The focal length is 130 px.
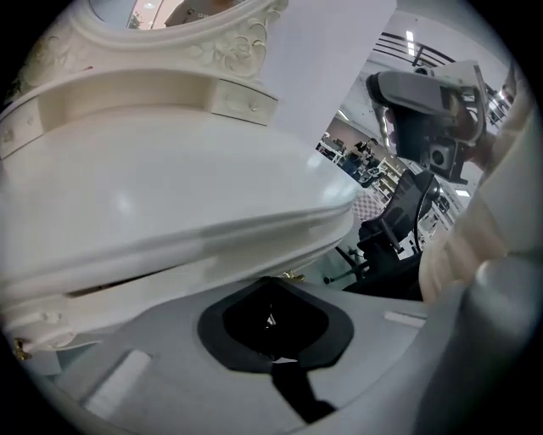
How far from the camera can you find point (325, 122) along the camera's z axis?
63.5 centimetres

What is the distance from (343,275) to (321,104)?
1240mm

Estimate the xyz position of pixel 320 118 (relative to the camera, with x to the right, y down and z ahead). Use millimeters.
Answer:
(269, -543, 585)

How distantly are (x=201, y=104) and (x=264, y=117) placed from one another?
0.533 ft

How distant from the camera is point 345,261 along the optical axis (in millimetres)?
1232

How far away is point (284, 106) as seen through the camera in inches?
16.63

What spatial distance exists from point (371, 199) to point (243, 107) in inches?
116.35

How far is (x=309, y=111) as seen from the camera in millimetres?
510

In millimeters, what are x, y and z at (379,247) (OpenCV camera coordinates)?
(768, 226, 740)

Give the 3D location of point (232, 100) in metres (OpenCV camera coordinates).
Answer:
(-0.089, -0.258, 0.221)

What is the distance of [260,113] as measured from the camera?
27.6cm

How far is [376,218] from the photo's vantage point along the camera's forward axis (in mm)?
829

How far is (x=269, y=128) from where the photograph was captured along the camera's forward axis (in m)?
0.323

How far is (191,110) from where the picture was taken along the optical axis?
0.699 feet

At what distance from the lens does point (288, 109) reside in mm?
440
